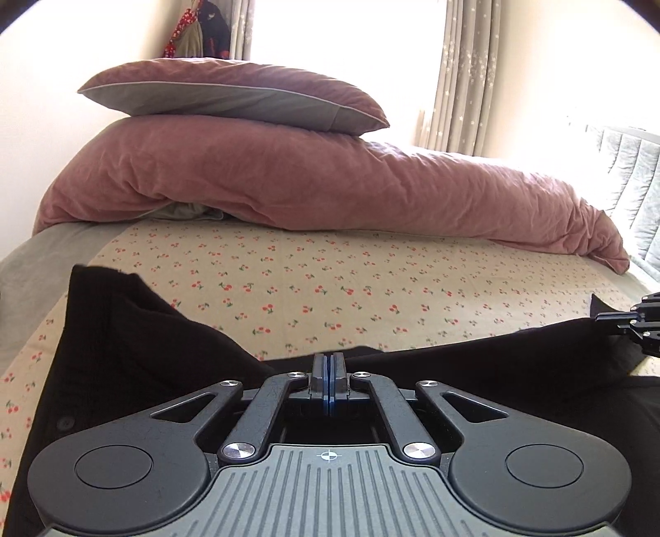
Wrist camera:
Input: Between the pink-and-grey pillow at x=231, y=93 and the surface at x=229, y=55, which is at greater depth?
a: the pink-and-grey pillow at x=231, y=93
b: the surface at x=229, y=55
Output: b
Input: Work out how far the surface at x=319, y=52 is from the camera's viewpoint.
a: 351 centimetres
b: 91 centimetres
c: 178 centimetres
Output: c
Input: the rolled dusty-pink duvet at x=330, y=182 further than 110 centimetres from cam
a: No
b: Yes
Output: a
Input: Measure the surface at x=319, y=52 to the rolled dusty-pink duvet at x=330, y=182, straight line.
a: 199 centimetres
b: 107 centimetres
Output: a
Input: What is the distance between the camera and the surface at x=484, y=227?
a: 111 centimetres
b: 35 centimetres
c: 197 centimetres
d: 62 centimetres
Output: d
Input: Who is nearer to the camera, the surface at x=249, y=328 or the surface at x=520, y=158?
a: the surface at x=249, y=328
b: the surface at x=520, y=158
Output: a
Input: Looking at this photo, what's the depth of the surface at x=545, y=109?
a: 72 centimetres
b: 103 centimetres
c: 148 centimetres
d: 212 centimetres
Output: c
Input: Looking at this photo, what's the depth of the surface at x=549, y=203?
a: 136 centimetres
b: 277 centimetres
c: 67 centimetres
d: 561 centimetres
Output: c
